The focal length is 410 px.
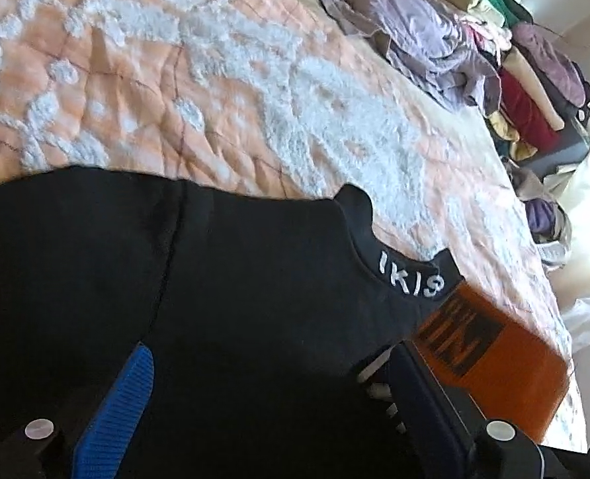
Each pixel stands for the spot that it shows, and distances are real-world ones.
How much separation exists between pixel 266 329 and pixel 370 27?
53.4 cm

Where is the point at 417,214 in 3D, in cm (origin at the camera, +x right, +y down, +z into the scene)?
(11.8, -2.4, 38.2)

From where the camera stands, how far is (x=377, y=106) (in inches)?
17.16

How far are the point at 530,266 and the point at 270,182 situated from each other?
57.4cm

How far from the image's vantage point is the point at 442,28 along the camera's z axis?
0.71m

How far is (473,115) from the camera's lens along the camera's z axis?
0.90 meters

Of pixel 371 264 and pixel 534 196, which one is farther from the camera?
pixel 534 196

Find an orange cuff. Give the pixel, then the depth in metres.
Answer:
[500, 354], 0.157 metres

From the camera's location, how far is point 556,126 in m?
1.60

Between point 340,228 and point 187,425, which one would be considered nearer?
point 187,425

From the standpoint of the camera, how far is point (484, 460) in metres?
0.07

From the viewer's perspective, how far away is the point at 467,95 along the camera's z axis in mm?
763

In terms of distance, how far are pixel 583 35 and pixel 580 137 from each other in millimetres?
886

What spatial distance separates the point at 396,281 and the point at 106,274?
19.5cm

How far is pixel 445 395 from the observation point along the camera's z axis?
0.09 meters

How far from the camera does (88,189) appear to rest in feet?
0.45

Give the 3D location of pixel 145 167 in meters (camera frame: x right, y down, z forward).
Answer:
(-0.072, -0.035, 0.186)

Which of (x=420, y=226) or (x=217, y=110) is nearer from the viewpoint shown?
(x=217, y=110)
